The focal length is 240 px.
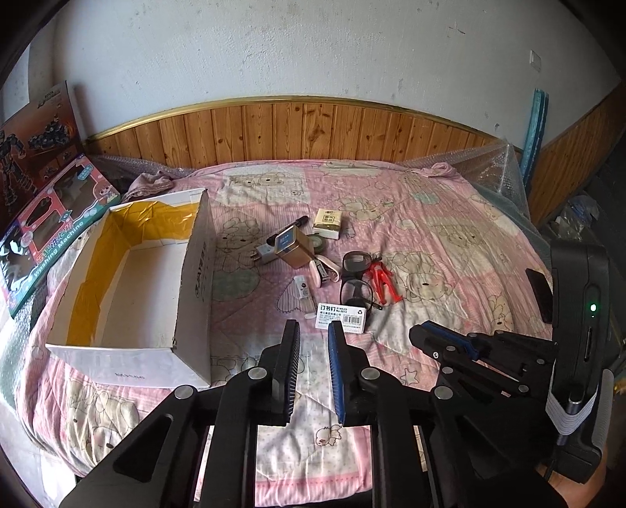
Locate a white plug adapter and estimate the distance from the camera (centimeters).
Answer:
(262,256), 42.3 centimeters

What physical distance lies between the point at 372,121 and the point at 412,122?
0.150 m

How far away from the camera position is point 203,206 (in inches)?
14.05

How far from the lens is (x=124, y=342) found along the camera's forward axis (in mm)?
289

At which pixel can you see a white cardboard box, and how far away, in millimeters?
(129, 288), 359 millimeters

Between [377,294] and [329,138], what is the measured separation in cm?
54.3

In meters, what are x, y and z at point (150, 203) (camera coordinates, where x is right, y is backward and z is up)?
(-0.306, -0.369, 0.118)

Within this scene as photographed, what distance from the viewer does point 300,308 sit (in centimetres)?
36.8

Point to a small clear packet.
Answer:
(303, 287)

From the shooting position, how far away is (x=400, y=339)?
33.6 cm

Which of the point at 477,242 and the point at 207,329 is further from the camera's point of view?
the point at 477,242

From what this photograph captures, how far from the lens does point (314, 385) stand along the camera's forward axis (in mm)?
284

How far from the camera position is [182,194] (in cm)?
38.0

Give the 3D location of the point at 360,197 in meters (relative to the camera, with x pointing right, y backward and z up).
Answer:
(0.126, -0.616, 0.182)

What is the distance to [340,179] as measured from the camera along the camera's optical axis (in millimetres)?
679

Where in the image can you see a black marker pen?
(298, 222)

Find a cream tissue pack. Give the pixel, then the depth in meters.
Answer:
[327,224], 0.484 meters

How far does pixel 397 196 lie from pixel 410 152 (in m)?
0.262

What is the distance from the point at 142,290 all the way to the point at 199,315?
0.189 meters

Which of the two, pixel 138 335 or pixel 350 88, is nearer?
pixel 138 335

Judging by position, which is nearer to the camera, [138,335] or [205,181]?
[138,335]

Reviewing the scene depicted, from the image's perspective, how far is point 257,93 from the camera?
0.555 meters

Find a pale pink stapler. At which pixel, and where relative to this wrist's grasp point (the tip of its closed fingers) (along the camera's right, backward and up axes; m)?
[322, 272], offset (0.017, -0.274, 0.023)
